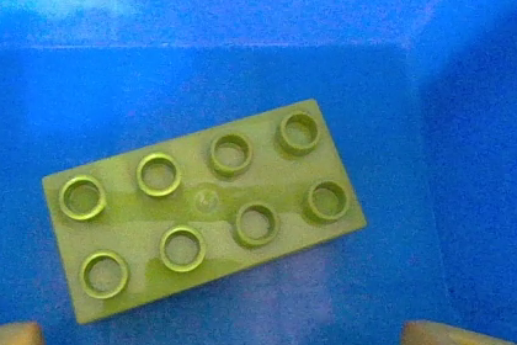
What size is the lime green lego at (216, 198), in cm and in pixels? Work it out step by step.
Actual span: about 6.3 cm
Opposite edges: (61, 251), (339, 158)
Span in pixels = sqrt((339 - 61)^2 + (251 - 158)^2) = 293 px
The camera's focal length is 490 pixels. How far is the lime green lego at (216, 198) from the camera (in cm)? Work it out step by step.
Distance from the camera = focal length * actual span / span in pixels = 490 * 6.3 / 293 = 10.5 cm
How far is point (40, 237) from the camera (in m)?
0.117
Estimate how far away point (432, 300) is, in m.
0.119
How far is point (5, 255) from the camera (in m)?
0.115
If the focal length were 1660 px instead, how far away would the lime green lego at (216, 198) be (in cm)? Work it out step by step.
Distance from the camera = focal length * actual span / span in pixels = 1660 * 6.3 / 293 = 35.7 cm
